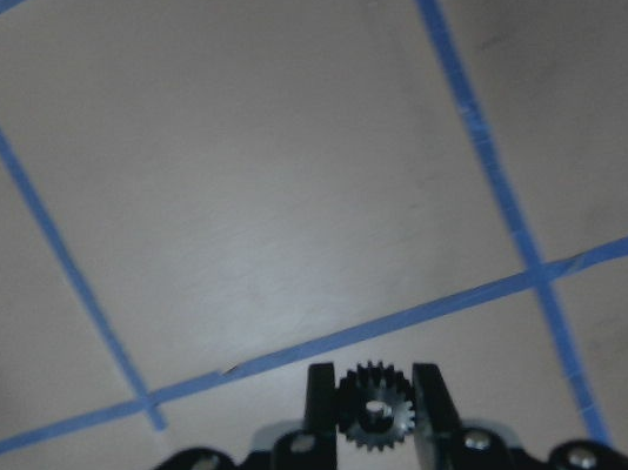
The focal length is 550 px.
For the gear, the width is 2 cm.
Looking through the camera, the gear is about 14 cm away.
